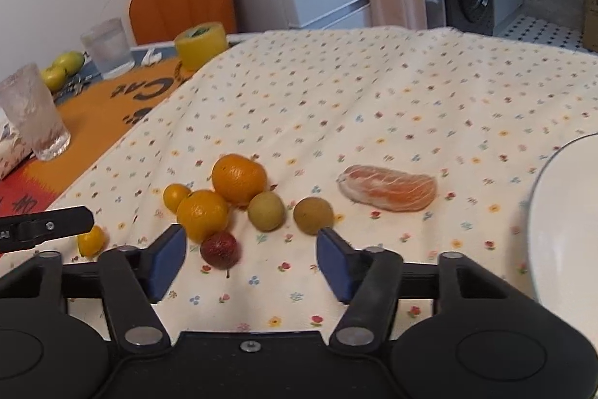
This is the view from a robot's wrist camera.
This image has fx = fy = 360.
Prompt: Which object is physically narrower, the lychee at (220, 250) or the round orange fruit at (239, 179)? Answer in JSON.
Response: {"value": "lychee"}

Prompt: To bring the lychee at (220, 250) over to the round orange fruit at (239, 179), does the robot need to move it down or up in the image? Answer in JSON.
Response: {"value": "up"}

